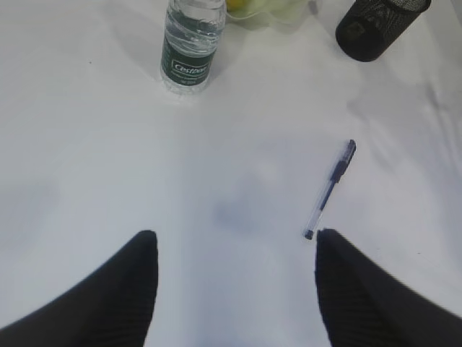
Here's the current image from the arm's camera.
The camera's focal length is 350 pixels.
- Gripper aimed at the bottle at pixel (195, 22), within 4.3 cm?
a. No b. Yes
- a.
- Determine whether the pen at pixel (341, 168) is positioned to the right of the gripper in the frame.
a. Yes b. No
- a.
- How far does the pen at pixel (341, 168) lie from the point of view of this shot?
a. 44.8 cm b. 26.9 cm
- a.
- The bottle at pixel (195, 22) is how far from the camera?
a. 33.4 cm b. 55.1 cm
- a.
